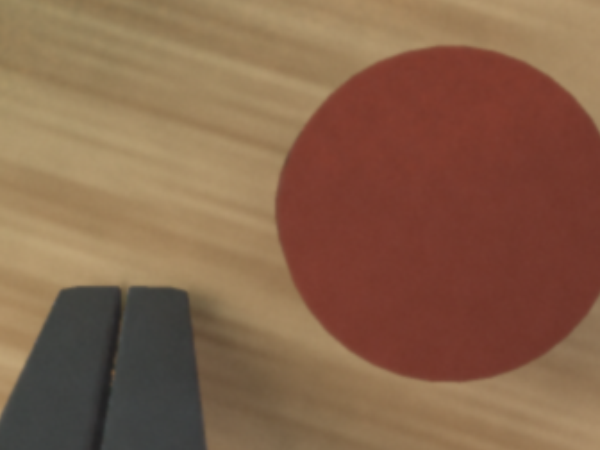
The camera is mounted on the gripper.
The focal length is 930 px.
1. Please report the distance between the lens and the cylinder near (x=449, y=213).
0.089 m
2. Looking at this photo, is point (x=316, y=352) farther from the camera than point (x=354, y=181)? (yes/no)
yes
3. Using depth, how far is point (x=324, y=431) from the cylinder near (x=449, y=213)?
0.040 m
4. Distance of point (x=13, y=356) from camera < 0.05 m? (yes/no)
no
5. Which is further off, point (x=574, y=108) or point (x=143, y=141)?
point (x=143, y=141)
